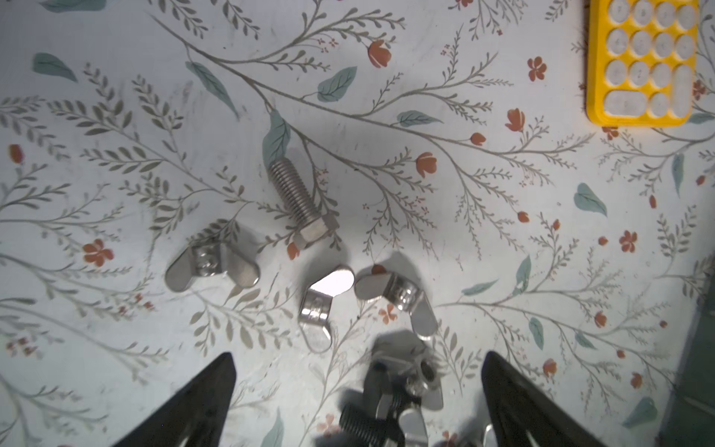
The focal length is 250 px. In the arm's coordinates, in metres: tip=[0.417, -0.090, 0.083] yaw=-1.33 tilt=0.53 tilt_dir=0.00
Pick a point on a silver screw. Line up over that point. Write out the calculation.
Silver screw: pixel (295, 200)
Where the gripper would land: (340, 314)
Gap right in the picture ≈ -0.027 m
Gap up in the picture ≈ 0.065 m
Picture right, in the arm's axes = (cos(yaw), sin(yaw)) = (cos(-1.33), sin(-1.33)) = (0.238, -0.971)
Picture up, in the arm's axes = (-sin(yaw), cos(yaw)) = (0.971, 0.238)
Move = gap right × picture right + gap up × picture up = -0.027 × (0.238, -0.971) + 0.065 × (0.971, 0.238) = (0.057, 0.042) m
New position = tip + move = (0.417, -0.090) + (0.057, 0.042) = (0.474, -0.048) m
Distance to move = √(0.057² + 0.042²) = 0.071 m
Lined up already (within 0.02 m)? 0.071 ≥ 0.02, so no
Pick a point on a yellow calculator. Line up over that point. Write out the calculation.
Yellow calculator: pixel (642, 61)
Where the gripper would land: (340, 314)
Gap right in the picture ≈ 0.216 m
Gap up in the picture ≈ 0.163 m
Picture right, in the arm's axes = (cos(yaw), sin(yaw)) = (cos(-1.33), sin(-1.33)) = (0.238, -0.971)
Picture up, in the arm's axes = (-sin(yaw), cos(yaw)) = (0.971, 0.238)
Move = gap right × picture right + gap up × picture up = 0.216 × (0.238, -0.971) + 0.163 × (0.971, 0.238) = (0.210, -0.171) m
New position = tip + move = (0.417, -0.090) + (0.210, -0.171) = (0.627, -0.261) m
Distance to move = √(0.210² + (-0.171)²) = 0.271 m
Lined up already (within 0.02 m)? 0.271 ≥ 0.02, so no
